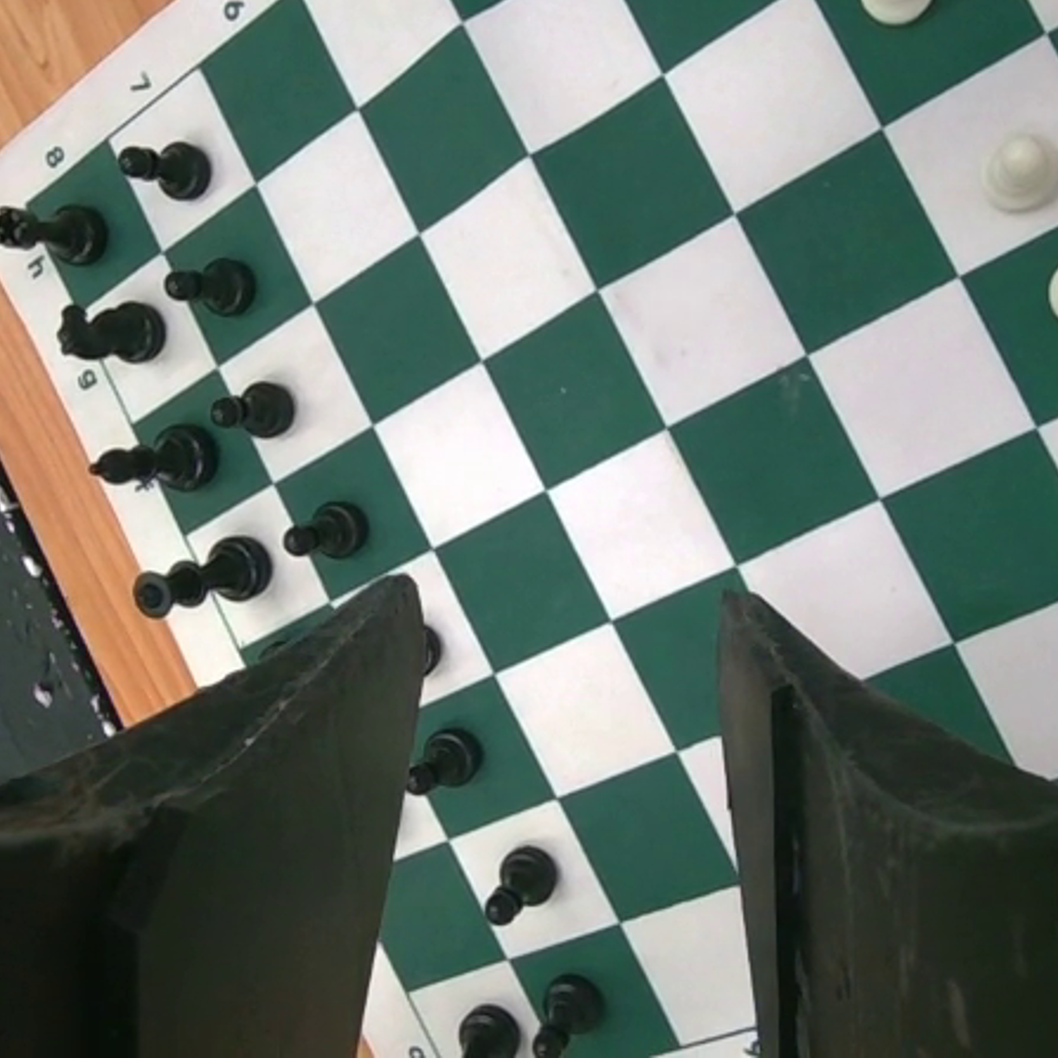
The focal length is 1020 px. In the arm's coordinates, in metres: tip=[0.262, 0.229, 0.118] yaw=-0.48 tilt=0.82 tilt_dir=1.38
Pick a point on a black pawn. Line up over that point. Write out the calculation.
Black pawn: pixel (173, 169)
Where the gripper would land: (706, 516)
Offset right in the image ~ -0.146 m
Offset up in the image ~ 0.091 m
Image right, in the arm's axes = (cos(yaw), sin(yaw)) = (cos(-0.48), sin(-0.48)) = (0.887, -0.462)
Image up, in the arm's axes = (-sin(yaw), cos(yaw)) = (0.462, 0.887)
Move = offset right * image right + offset up * image up = -0.146 * (0.887, -0.462) + 0.091 * (0.462, 0.887) = (-0.087, 0.148) m
New position = tip + move = (0.262, 0.229) + (-0.087, 0.148) = (0.175, 0.377) m
Length of the move = sqrt((-0.087)**2 + 0.148**2) = 0.172 m
Lined up before moving (within 0.02 m)? 0.172 >= 0.02, so no
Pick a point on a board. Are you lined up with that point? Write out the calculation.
Board: pixel (661, 337)
Where the gripper would land: (706, 516)
Offset right in the image ~ -0.011 m
Offset up in the image ~ 0.043 m
Image right, in the arm's axes = (cos(yaw), sin(yaw)) = (cos(-0.48), sin(-0.48)) = (0.887, -0.462)
Image up, in the arm's axes = (-sin(yaw), cos(yaw)) = (0.462, 0.887)
Move = offset right * image right + offset up * image up = -0.011 * (0.887, -0.462) + 0.043 * (0.462, 0.887) = (0.010, 0.043) m
New position = tip + move = (0.262, 0.229) + (0.010, 0.043) = (0.272, 0.272) m
Length of the move = sqrt(0.010**2 + 0.043**2) = 0.044 m
Lined up (within 0.02 m)? 0.044 >= 0.02, so no
